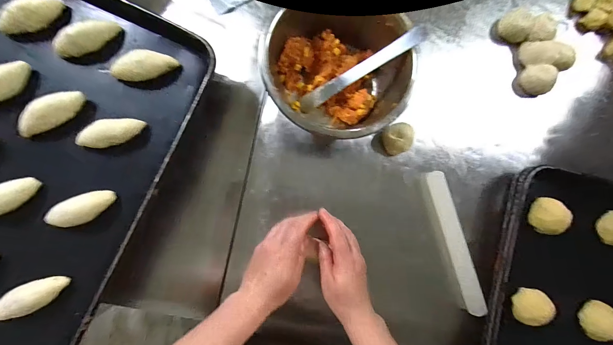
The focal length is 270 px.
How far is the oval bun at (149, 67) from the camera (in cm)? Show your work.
Edge pixels: (109, 70), (180, 63)
True span ≈ 9.9 cm
Span in pixels = √((180 − 109)² + (70 − 63)²) = 71 px
Distance = focal length × true span / span in pixels = 270 × 9.9 / 71 = 37.6 cm
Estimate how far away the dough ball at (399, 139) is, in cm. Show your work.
Edge pixels: (396, 123), (396, 155)
True span ≈ 5.1 cm
Span in pixels = 155 − 123 = 32 px
Distance = focal length × true span / span in pixels = 270 × 5.1 / 32 = 43.0 cm
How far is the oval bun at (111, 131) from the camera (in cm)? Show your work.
Edge pixels: (77, 134), (141, 132)
True span ≈ 8.6 cm
Span in pixels = √((141 − 77)² + (134 − 132)²) = 64 px
Distance = focal length × true span / span in pixels = 270 × 8.6 / 64 = 36.3 cm
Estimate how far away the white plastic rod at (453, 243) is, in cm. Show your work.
Edge pixels: (429, 172), (475, 316)
True span ≈ 23.3 cm
Span in pixels = √((475 − 429)² + (316 − 172)²) = 151 px
Distance = focal length × true span / span in pixels = 270 × 23.3 / 151 = 41.7 cm
